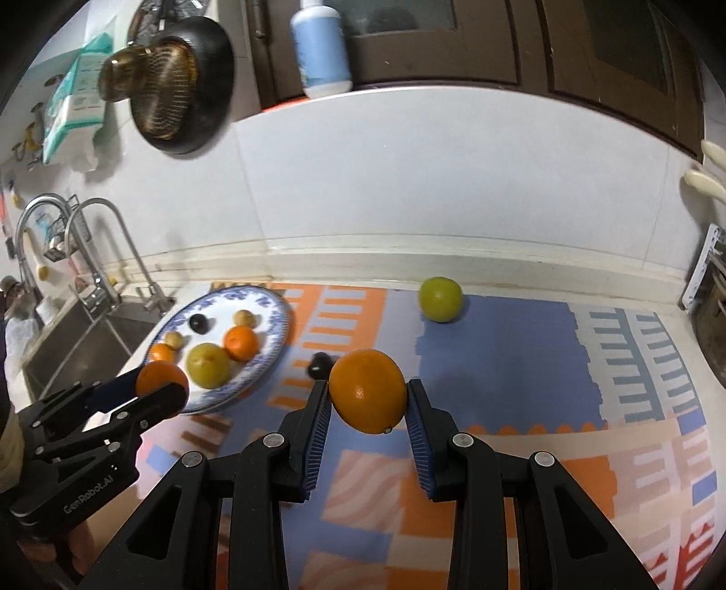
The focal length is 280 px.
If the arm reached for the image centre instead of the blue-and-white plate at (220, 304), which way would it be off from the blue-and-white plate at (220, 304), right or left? right
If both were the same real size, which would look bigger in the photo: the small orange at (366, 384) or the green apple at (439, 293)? the small orange
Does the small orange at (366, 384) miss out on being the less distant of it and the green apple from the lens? no
